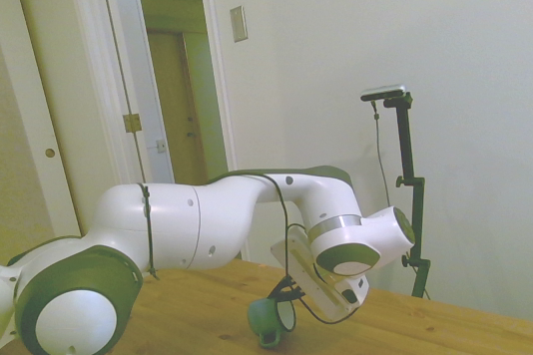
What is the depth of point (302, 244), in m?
0.74
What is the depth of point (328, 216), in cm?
60.0
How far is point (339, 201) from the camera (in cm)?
61.0
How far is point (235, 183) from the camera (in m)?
0.52
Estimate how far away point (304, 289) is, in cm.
78.0
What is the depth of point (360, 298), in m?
0.71
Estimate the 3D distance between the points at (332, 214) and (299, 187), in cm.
6.6
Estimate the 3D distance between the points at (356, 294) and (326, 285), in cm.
6.3
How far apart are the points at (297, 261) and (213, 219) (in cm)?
34.6
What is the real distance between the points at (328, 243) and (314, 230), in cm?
3.4
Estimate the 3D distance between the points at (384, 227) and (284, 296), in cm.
30.0
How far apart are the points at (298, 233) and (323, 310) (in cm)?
16.5
